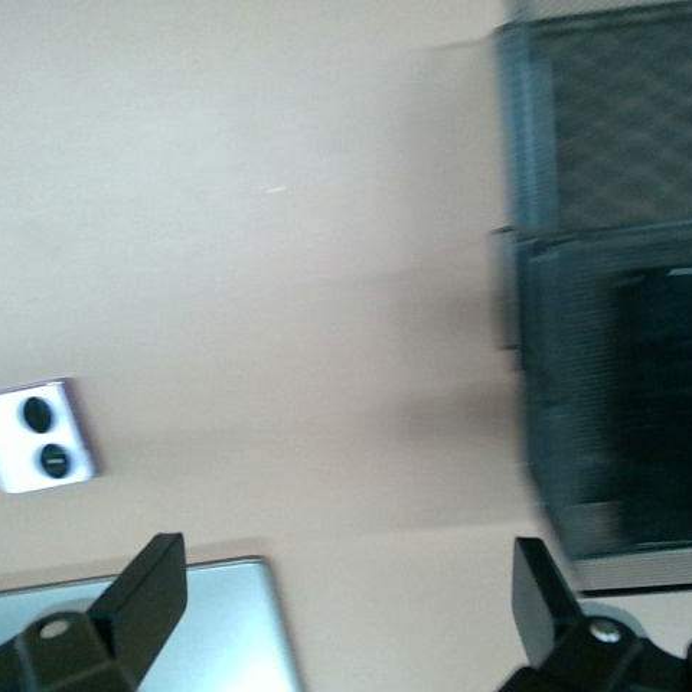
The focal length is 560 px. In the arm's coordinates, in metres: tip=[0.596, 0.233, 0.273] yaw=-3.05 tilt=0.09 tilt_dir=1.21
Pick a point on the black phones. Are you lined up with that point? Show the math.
Black phones: pixel (689, 402)
Going straight down, the gripper lands at: (388, 353)
Error right in the image: about 0.169 m
Error up in the image: about 0.000 m
Image right, in the arm's axes = (cos(yaw), sin(yaw)) = (cos(-3.05), sin(-3.05)) = (-0.996, -0.091)
Image up, in the arm's axes = (-sin(yaw), cos(yaw)) = (0.091, -0.996)
Move = error right * image right + error up * image up = 0.169 * (-0.996, -0.091) + 0.000 * (0.091, -0.996) = (-0.168, -0.015) m
Target = tip + move = (0.596, 0.233) + (-0.168, -0.015) = (0.428, 0.218) m
Distance to move = sqrt((-0.168)^2 + (-0.015)^2) = 0.169 m
Lined up (within 0.02 m)? 0.169 >= 0.02, so no
